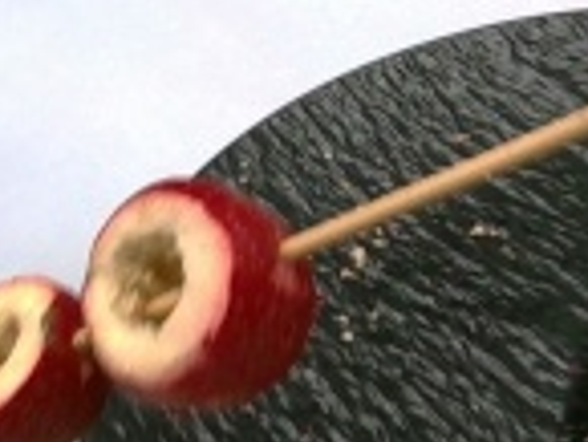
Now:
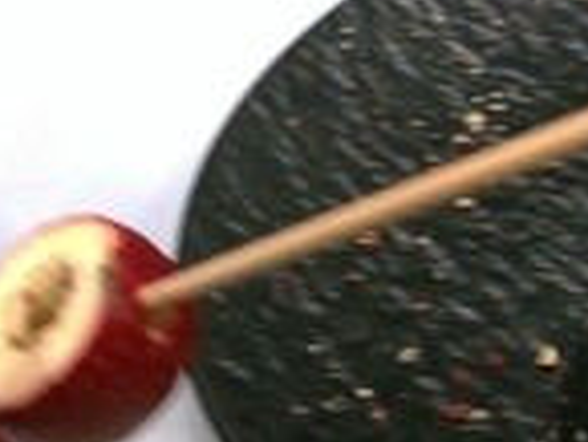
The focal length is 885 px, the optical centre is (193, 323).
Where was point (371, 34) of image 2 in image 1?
[266, 167]
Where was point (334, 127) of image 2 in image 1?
hidden
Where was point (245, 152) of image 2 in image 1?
hidden
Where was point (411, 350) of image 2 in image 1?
out of view
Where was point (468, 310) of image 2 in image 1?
out of view
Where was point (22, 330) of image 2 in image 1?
moved
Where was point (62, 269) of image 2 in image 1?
moved
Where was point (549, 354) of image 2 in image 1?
out of view
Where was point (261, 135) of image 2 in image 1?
hidden
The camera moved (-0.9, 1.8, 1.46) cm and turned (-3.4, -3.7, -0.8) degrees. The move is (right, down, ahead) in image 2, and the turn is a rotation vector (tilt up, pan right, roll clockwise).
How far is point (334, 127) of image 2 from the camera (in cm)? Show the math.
In image 1: hidden, so can't triangulate
Depth: about 22.0 cm
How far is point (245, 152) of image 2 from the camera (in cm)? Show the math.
In image 1: hidden, so can't triangulate
Depth: about 21.9 cm
